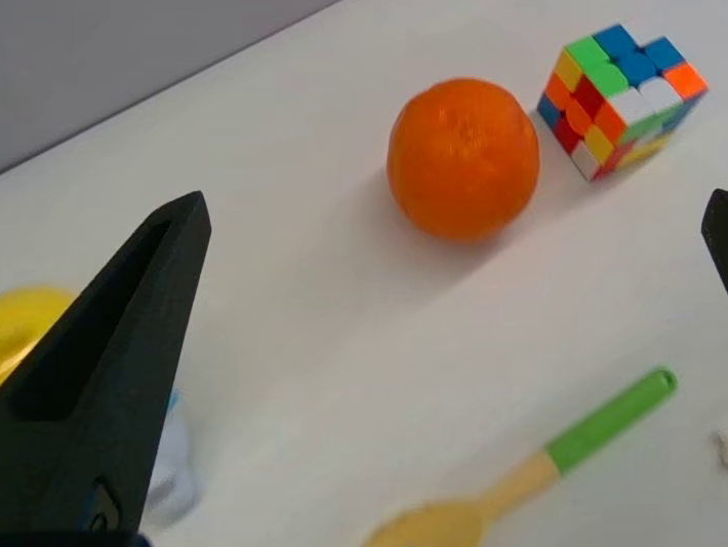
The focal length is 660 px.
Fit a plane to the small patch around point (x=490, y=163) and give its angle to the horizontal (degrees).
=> Approx. 44°.
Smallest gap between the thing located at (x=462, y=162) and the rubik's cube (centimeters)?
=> Approx. 4.5 cm.
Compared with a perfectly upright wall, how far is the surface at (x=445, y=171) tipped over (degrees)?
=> Approx. 38°.
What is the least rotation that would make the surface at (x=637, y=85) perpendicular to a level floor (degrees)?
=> Approx. 89°.
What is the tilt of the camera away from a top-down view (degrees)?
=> Approx. 22°.
